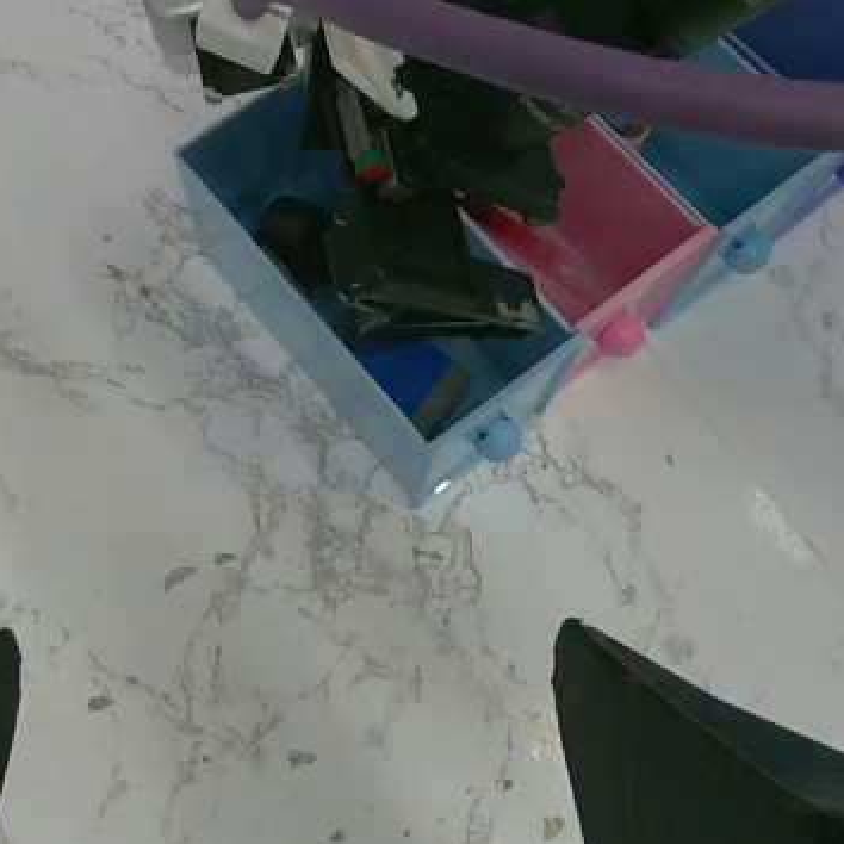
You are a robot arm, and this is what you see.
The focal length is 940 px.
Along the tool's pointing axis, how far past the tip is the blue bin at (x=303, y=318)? The axial distance from the jaws to the blue bin at (x=303, y=318) is 8.7 in.
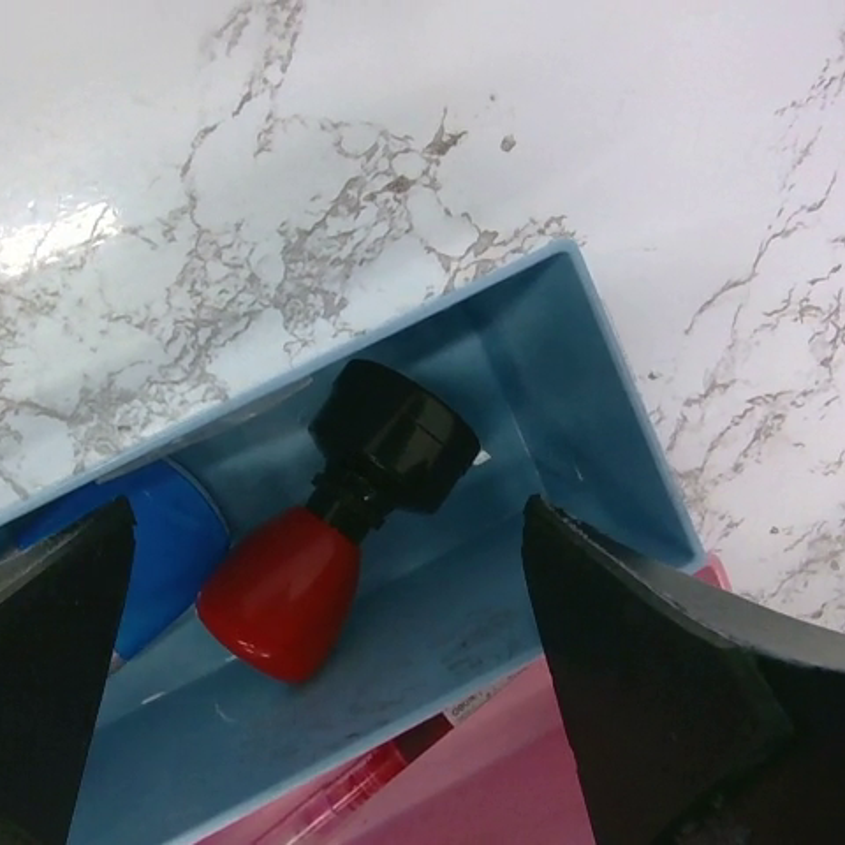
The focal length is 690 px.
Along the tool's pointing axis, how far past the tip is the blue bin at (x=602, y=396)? The axial distance from the jaws to the blue bin at (x=602, y=396) is 0.7 in.
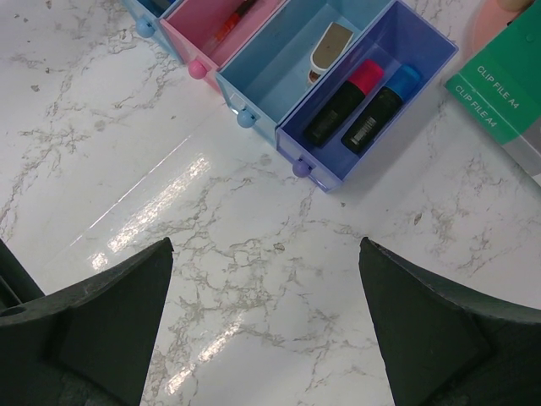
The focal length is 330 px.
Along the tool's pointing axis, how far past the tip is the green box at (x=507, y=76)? The axial distance from the jaws to the green box at (x=507, y=76) is 8.4 in.
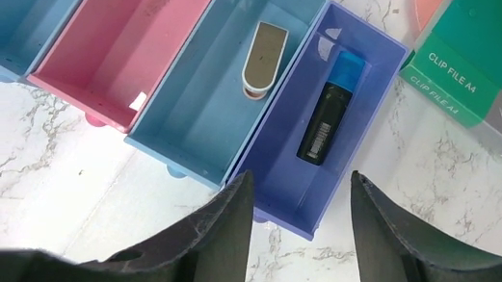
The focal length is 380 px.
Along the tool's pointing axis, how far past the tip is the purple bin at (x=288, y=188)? The axial distance from the jaws to the purple bin at (x=288, y=188) is 4.1 in.
